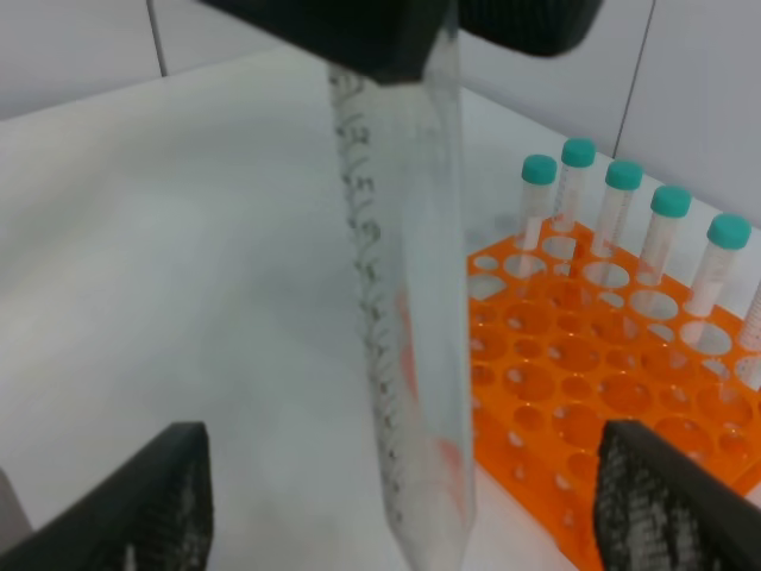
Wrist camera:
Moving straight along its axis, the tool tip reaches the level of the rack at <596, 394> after 229 mm.
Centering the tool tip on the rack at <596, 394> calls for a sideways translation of 117 mm right.
